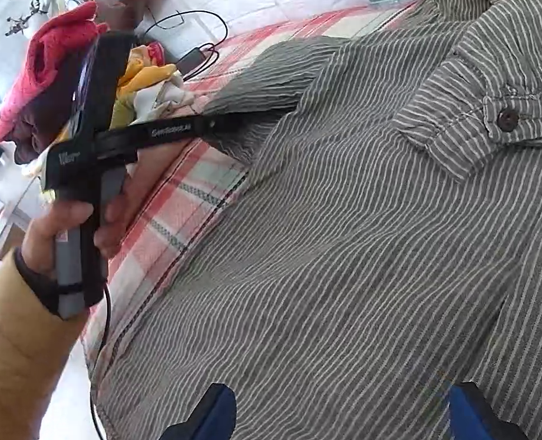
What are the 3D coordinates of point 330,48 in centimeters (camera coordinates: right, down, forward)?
(4.4, -15.1, 28.8)

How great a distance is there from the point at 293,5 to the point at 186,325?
2.088ft

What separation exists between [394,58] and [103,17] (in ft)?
3.354

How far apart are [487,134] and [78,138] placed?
0.254 m

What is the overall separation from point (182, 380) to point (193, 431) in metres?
0.134

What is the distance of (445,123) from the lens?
0.558 feet

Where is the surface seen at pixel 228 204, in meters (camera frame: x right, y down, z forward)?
(-0.033, -0.012, 0.286)

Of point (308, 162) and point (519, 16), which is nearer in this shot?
point (519, 16)

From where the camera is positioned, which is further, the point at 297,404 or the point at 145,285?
the point at 145,285

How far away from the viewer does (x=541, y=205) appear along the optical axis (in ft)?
0.425

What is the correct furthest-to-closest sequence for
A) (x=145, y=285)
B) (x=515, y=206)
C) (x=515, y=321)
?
(x=145, y=285), (x=515, y=206), (x=515, y=321)

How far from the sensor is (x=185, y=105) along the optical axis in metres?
0.446

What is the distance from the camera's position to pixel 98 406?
0.254 meters

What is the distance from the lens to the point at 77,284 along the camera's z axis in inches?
9.40

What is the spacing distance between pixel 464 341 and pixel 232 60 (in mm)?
645

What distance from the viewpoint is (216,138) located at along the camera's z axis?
1.040 ft

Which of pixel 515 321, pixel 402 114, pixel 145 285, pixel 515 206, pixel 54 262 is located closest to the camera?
pixel 515 321

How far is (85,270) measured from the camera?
0.241 metres

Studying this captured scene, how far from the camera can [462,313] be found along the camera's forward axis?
12.4 cm

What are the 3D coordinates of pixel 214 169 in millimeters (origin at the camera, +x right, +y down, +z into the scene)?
(-57, -51, 359)

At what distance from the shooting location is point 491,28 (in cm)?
15.1

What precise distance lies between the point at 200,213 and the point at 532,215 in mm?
260

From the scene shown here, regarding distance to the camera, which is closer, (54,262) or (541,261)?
(541,261)
